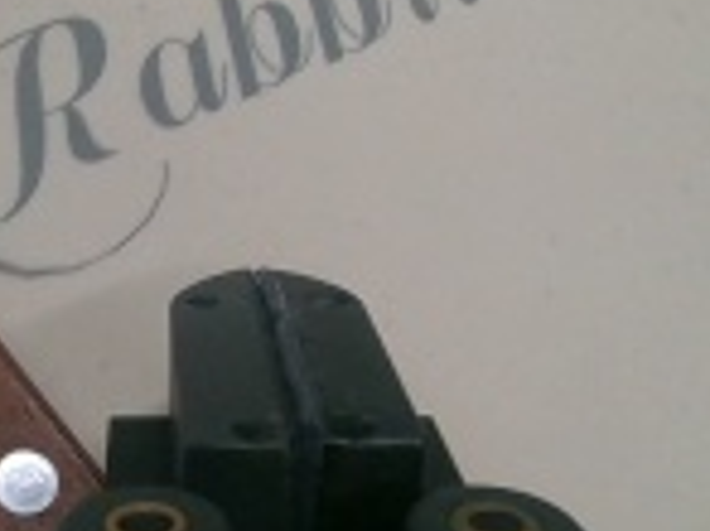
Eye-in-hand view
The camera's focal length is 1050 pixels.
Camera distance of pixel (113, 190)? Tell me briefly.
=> Measured from the camera, pixel (113, 190) is 12.2 cm away.
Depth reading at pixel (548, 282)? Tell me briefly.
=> The scene depth at pixel (548, 282) is 13.6 cm.
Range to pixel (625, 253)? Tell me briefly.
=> Looking through the camera, pixel (625, 253) is about 14.2 cm away.
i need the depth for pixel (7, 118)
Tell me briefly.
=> The distance from the camera to pixel (7, 118) is 12.1 cm.
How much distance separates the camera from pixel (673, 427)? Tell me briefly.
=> Along the camera's viewing axis, pixel (673, 427) is 13.3 cm out.
